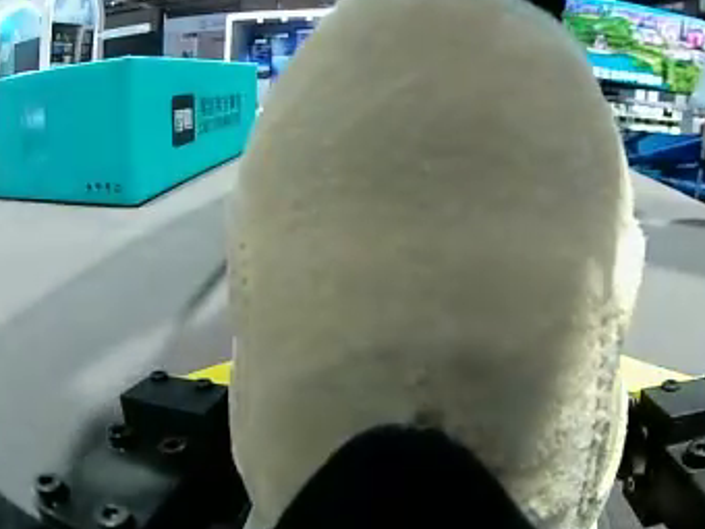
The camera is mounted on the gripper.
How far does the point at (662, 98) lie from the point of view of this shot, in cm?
195.8
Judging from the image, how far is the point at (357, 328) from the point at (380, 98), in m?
0.029
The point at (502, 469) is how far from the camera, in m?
0.050
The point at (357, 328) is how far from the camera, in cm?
5.5
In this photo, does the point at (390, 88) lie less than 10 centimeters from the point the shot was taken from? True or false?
True
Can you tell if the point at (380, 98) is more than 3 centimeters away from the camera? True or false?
True
